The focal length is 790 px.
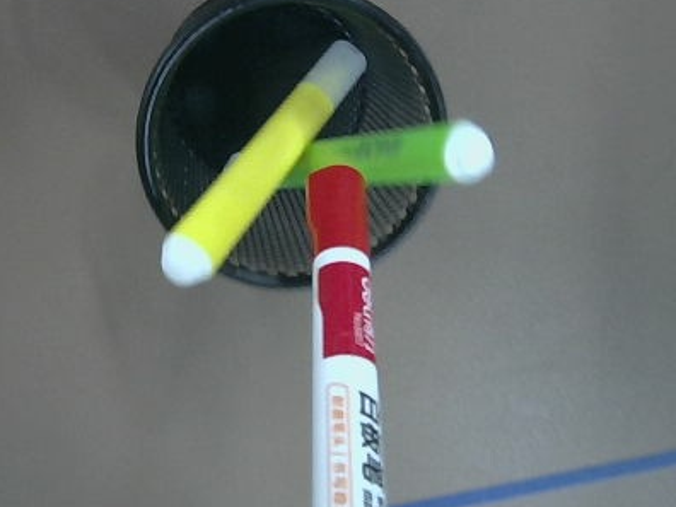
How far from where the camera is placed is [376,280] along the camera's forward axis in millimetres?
368

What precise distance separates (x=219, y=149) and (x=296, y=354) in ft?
0.367

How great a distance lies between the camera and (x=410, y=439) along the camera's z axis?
0.404m

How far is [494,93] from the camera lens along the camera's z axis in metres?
0.346

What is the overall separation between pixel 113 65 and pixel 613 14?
21.1 cm

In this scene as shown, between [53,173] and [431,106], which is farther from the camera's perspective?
[53,173]

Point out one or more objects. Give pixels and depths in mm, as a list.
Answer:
- white-barrelled pen (343, 419): 181 mm
- green pen (407, 152): 225 mm
- yellow pen (260, 181): 230 mm

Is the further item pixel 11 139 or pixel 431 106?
pixel 11 139

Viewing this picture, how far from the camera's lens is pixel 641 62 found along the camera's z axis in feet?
1.159

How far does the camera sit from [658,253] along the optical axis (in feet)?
1.280

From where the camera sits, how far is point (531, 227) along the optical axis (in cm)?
37.3

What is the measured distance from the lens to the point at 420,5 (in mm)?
327

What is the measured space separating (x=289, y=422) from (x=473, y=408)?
94mm

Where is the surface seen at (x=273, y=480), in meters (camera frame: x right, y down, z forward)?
(-0.032, 0.114, 0.397)

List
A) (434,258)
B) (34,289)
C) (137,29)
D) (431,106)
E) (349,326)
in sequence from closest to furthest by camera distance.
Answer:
(349,326) < (431,106) < (137,29) < (34,289) < (434,258)

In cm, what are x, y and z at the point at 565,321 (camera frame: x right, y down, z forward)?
(11.1, 3.3, 39.5)

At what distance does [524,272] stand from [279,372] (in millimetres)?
126

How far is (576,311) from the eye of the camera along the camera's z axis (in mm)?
394
